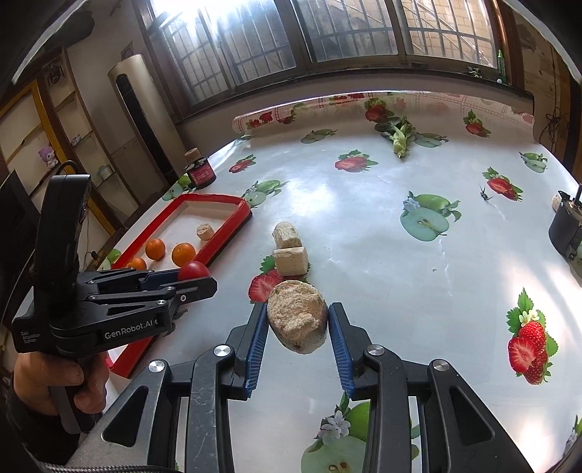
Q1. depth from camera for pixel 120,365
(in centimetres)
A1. 16.9

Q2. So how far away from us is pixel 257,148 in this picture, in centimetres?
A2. 54.4

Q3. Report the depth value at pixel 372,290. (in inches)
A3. 7.6

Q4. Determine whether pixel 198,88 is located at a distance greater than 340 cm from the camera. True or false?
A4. False

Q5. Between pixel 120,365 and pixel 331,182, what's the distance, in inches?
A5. 15.0

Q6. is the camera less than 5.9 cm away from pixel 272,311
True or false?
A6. False

